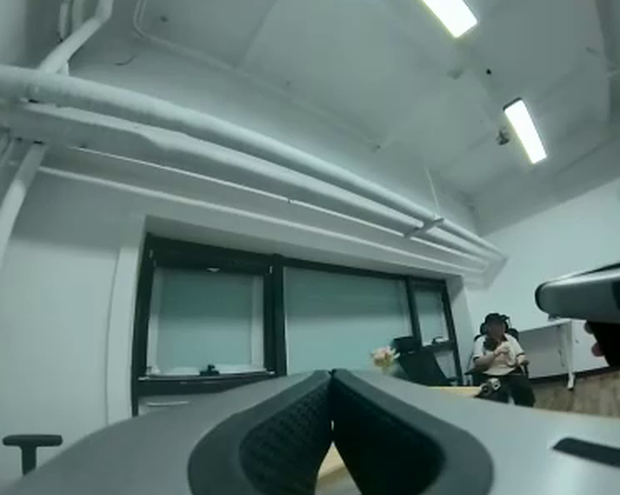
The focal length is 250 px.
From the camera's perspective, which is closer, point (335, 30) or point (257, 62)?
point (335, 30)

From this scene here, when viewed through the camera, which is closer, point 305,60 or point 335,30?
point 335,30

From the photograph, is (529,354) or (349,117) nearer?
(349,117)

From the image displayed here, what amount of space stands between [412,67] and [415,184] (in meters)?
1.45

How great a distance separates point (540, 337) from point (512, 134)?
3.00m

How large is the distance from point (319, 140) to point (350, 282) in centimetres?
135.8

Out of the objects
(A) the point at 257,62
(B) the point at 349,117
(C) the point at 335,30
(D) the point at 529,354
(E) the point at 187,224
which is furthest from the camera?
(D) the point at 529,354

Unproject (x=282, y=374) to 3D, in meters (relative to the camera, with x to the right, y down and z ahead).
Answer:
(-0.197, 0.856, 1.589)

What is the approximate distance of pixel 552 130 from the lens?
8.033ft

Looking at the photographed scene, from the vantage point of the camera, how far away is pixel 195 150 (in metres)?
1.16

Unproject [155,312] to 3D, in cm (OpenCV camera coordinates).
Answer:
(-95.0, 39.0, 140.6)

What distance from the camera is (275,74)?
198.8 centimetres

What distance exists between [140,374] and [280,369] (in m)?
0.86

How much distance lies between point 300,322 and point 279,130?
5.049 ft

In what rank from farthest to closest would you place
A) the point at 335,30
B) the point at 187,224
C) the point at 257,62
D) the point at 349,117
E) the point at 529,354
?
the point at 529,354, the point at 349,117, the point at 257,62, the point at 335,30, the point at 187,224

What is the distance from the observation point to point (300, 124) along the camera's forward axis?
210.9 centimetres

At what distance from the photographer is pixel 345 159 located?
7.551ft

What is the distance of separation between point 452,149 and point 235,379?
3.54 m

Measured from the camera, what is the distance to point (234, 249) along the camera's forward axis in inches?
69.98

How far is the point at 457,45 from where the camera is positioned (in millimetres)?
1681

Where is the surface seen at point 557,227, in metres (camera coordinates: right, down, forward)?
(3.802, -0.342, 2.828)

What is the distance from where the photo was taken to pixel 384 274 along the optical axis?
2.66m

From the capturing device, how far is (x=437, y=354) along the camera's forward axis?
9.121ft
